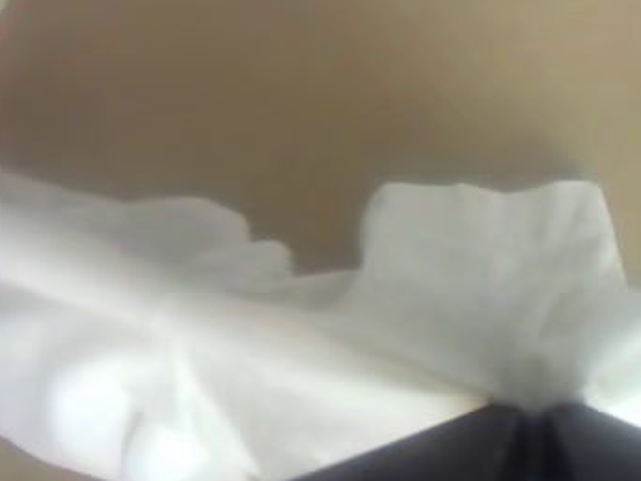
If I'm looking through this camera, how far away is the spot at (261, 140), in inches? In camera coordinates, the spot at (261, 140) has a depth of 14.8in.
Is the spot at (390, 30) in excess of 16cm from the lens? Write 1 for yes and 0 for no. 1
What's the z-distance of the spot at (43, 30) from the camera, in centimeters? In camera coordinates, the spot at (43, 30) has a depth of 61.3cm.
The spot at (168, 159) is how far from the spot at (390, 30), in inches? Between the spot at (390, 30) and the spot at (168, 159), the distance is 6.3in.
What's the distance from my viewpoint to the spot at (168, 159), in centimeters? The spot at (168, 159) lies at roughly 40.1cm from the camera.
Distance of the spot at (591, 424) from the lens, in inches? The z-distance from the camera to the spot at (591, 424) is 2.9in.
